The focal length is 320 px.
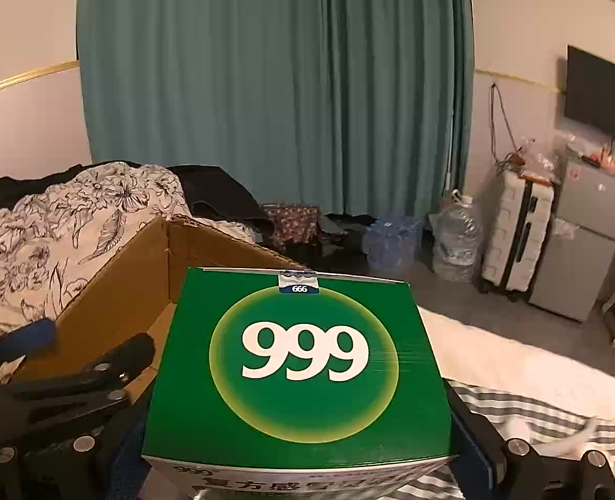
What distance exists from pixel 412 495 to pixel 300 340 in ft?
0.872

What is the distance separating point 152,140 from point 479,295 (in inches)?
64.63

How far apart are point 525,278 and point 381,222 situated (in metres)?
0.844

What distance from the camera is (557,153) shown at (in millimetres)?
1265

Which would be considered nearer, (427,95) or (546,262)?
(546,262)

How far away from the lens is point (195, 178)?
0.652m

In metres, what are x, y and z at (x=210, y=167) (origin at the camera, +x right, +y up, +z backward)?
(-0.223, 0.196, -0.703)

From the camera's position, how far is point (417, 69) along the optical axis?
161.2cm

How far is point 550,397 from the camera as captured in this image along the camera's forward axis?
294 mm

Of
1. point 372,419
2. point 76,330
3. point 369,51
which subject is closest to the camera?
point 372,419

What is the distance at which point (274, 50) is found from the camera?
143.8cm

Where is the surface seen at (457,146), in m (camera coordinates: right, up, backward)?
(0.880, 0.632, -1.675)

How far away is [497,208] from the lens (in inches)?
51.76

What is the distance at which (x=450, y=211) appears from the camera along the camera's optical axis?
150.1 centimetres

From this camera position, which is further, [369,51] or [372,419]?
[369,51]

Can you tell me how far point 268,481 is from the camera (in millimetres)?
75

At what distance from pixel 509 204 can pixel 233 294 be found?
1.504m

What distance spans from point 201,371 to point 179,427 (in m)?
0.019

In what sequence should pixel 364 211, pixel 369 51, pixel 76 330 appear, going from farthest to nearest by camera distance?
pixel 364 211 > pixel 369 51 > pixel 76 330

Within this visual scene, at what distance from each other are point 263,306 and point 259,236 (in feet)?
1.877

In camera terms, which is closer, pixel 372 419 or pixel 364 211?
pixel 372 419

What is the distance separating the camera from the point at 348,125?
1.979 m

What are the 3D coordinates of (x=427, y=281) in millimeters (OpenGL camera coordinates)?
(628, -152, -1581)
